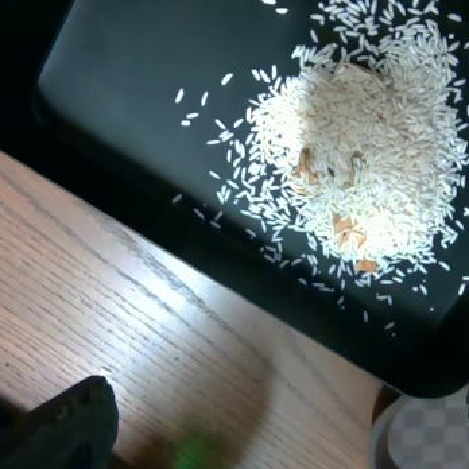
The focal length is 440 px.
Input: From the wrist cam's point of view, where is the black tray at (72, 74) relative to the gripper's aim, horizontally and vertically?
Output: Left 108 mm / up 52 mm.
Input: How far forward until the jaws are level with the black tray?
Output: 161 mm.
